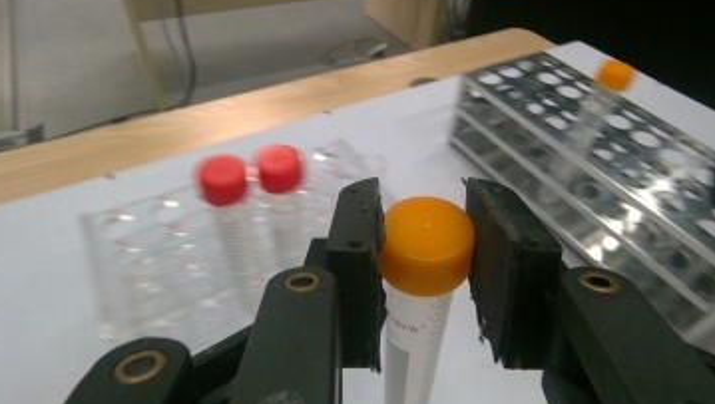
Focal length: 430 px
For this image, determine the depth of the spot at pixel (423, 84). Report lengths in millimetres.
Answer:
524
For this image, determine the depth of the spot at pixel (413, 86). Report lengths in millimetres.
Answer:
521
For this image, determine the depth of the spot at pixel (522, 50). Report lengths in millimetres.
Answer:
605
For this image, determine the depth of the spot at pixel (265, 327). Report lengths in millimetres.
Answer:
61
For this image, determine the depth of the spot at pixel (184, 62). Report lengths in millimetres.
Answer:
1837
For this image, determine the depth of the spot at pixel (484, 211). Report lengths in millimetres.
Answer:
94
